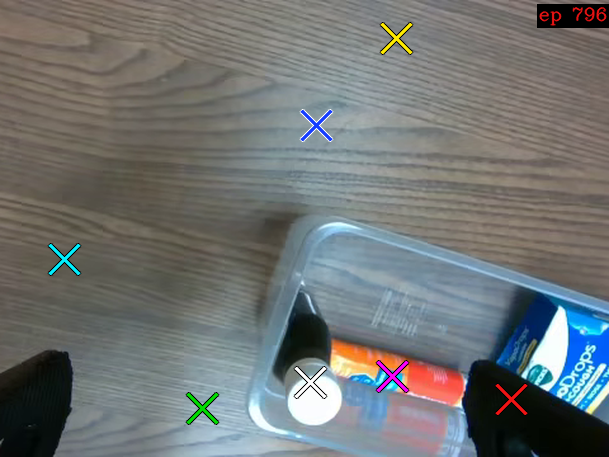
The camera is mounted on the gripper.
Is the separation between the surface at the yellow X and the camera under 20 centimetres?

No

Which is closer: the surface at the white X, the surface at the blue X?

The surface at the white X

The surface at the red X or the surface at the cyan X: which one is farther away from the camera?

The surface at the cyan X

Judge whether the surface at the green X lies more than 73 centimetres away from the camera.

No

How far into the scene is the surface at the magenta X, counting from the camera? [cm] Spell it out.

Thirty-two centimetres

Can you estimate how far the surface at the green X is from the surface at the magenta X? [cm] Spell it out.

Sixteen centimetres

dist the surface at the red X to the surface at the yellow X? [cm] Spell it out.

Twenty-nine centimetres

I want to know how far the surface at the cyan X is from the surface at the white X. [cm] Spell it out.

Twenty-one centimetres

